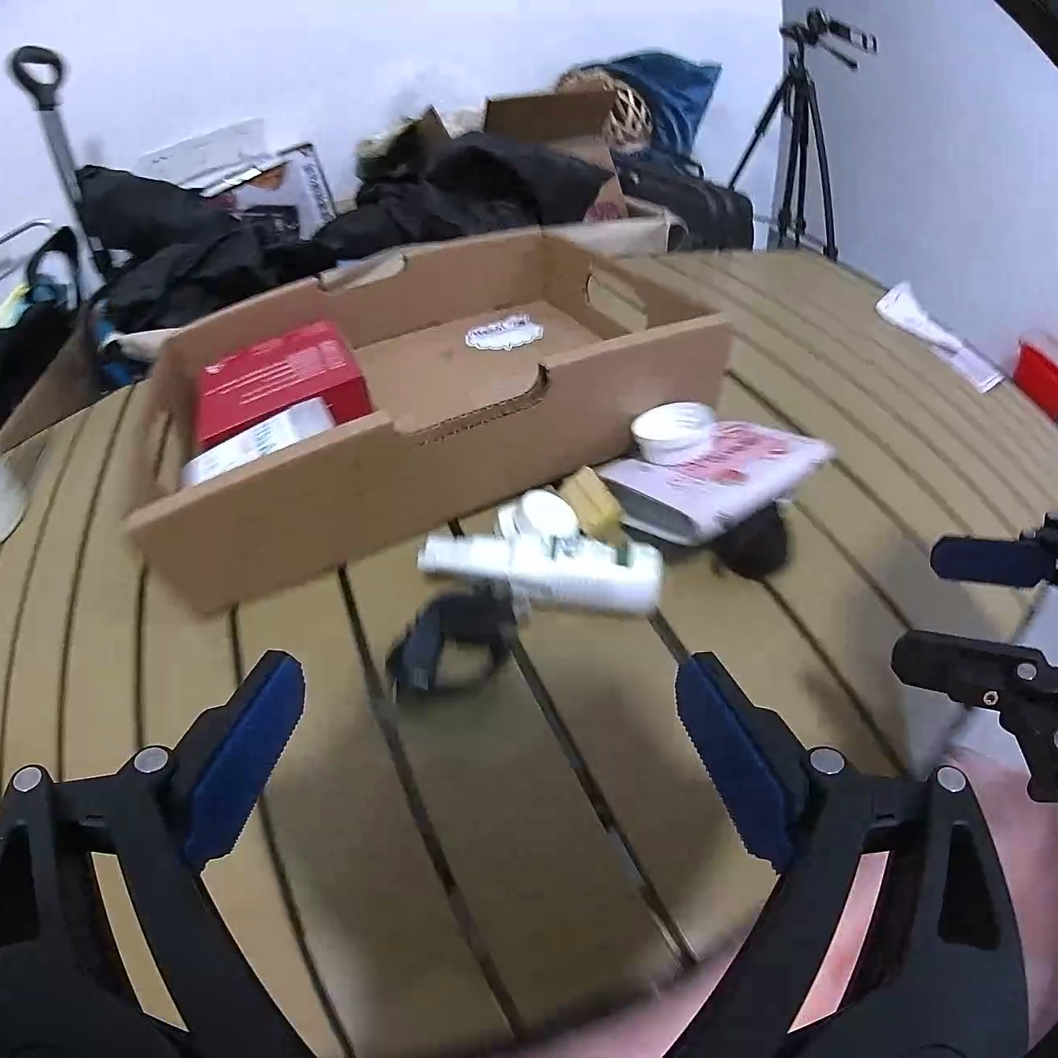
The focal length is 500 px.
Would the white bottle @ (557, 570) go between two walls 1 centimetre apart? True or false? false
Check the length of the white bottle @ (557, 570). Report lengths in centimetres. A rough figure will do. 10 centimetres
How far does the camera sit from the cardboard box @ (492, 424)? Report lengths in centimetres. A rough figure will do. 21 centimetres
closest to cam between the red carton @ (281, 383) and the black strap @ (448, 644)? the black strap
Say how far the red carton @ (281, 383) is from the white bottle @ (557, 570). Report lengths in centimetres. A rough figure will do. 20 centimetres
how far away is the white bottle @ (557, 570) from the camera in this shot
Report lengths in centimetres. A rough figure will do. 19 centimetres
